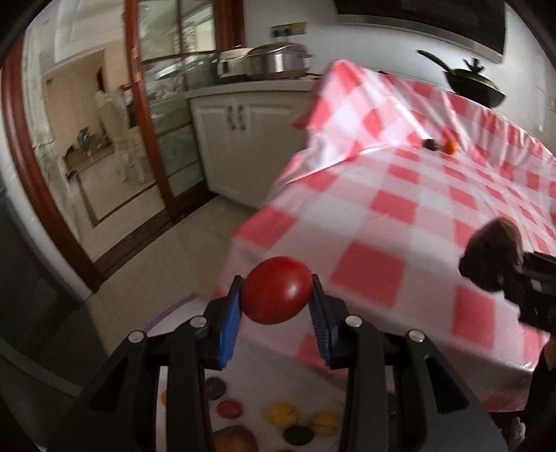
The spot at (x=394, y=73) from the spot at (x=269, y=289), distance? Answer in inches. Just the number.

50.5

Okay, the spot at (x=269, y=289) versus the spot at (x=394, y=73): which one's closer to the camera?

spot at (x=269, y=289)

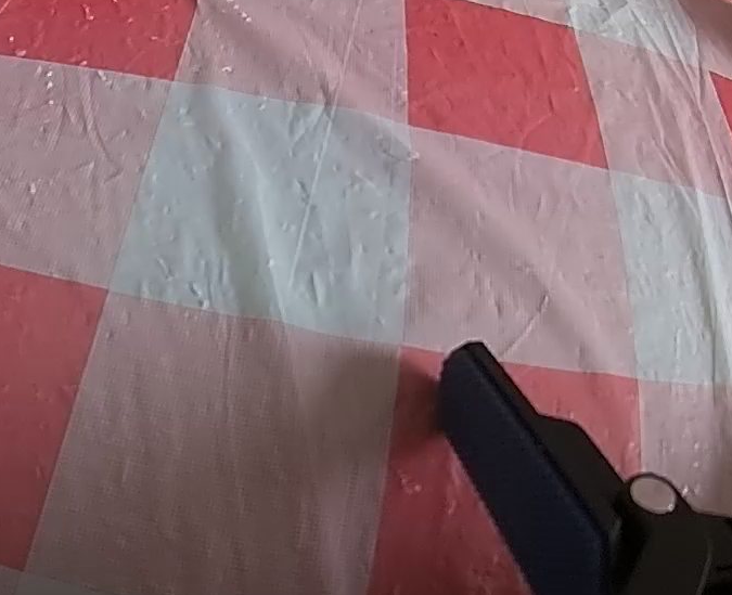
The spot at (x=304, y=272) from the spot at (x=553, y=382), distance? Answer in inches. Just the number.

2.1

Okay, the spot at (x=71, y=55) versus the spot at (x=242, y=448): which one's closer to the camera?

spot at (x=242, y=448)

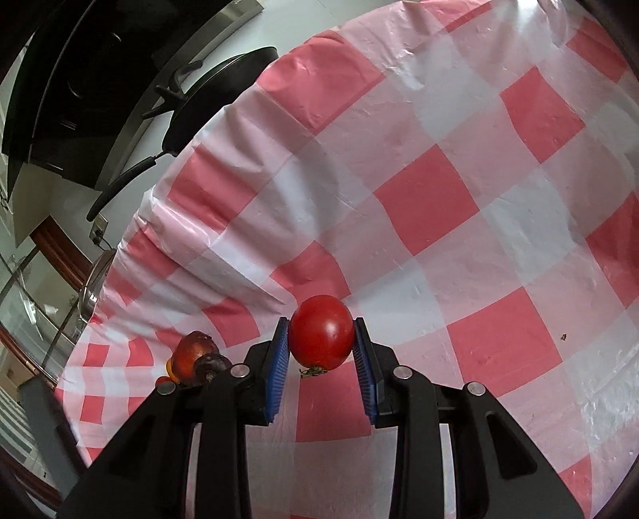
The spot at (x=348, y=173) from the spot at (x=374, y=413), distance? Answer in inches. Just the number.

5.0

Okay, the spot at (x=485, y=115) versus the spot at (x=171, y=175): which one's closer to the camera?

spot at (x=485, y=115)

